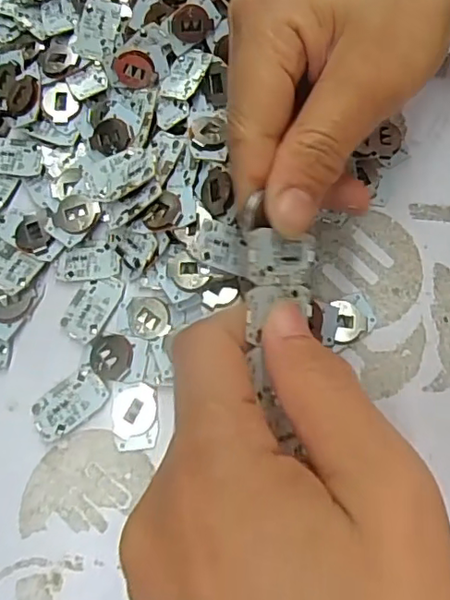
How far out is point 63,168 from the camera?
0.256m

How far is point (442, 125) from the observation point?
0.262 metres

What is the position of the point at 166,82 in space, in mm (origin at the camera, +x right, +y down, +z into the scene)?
(-28, -104, 245)

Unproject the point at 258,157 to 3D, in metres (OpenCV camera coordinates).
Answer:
(0.011, -0.047, 0.174)

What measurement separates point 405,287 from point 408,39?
0.120m

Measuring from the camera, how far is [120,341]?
251 mm

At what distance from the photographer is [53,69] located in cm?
24.6

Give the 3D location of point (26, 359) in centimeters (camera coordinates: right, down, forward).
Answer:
(-8.5, 2.1, 25.6)

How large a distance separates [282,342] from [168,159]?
113mm

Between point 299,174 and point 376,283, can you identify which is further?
point 376,283

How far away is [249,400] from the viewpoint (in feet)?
0.501

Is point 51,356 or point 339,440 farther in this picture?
point 51,356

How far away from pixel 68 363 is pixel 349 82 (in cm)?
16.8

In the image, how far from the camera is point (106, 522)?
0.246m

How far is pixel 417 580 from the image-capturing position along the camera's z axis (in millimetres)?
134

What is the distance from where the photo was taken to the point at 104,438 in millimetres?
250

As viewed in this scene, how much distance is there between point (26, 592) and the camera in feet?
0.799

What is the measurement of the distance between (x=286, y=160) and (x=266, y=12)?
0.161 ft

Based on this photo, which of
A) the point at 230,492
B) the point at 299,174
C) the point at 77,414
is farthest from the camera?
the point at 77,414

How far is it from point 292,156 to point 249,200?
2.1cm

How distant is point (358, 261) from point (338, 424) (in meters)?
0.121

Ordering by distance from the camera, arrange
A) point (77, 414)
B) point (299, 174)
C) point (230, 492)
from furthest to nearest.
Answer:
point (77, 414) > point (299, 174) > point (230, 492)

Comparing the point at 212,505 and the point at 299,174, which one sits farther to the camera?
the point at 299,174
